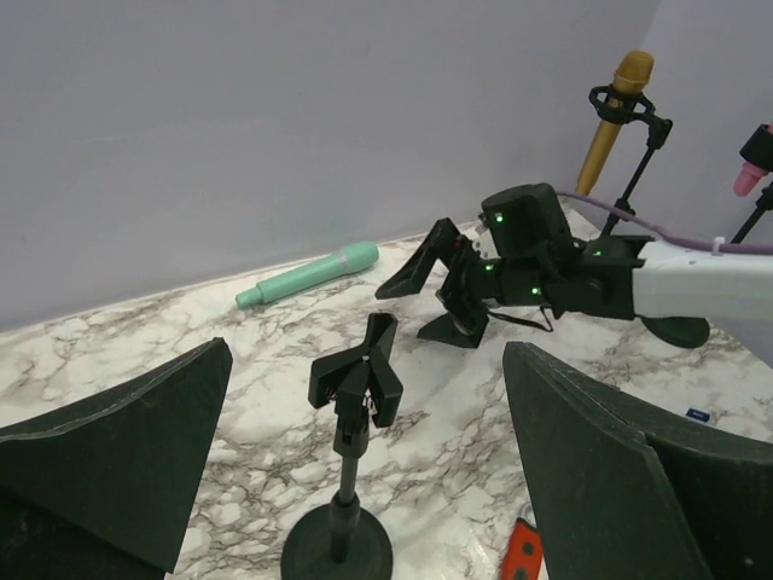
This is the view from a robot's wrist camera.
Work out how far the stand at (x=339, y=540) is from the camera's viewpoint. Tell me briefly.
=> Around 16.1 in.
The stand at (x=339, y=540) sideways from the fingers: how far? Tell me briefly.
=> Maybe 1.5 in left.
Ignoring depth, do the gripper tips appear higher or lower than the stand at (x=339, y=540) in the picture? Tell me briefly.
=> In the picture, the gripper tips appear higher than the stand at (x=339, y=540).
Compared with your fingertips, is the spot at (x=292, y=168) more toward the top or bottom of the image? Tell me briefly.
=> The spot at (x=292, y=168) is closer to the top edge than the fingertips.
